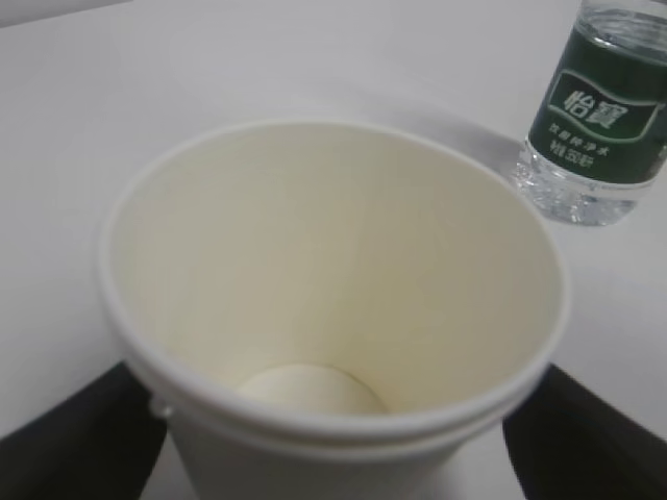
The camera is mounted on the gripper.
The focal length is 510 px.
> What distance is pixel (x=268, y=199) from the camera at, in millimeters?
112 millimeters
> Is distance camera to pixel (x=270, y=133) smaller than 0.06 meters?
No
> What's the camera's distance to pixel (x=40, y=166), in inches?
9.0 inches
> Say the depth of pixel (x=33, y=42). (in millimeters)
331 millimeters
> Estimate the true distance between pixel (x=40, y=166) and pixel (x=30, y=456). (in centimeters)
19.2 centimeters
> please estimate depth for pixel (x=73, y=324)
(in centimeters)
16.5 centimeters
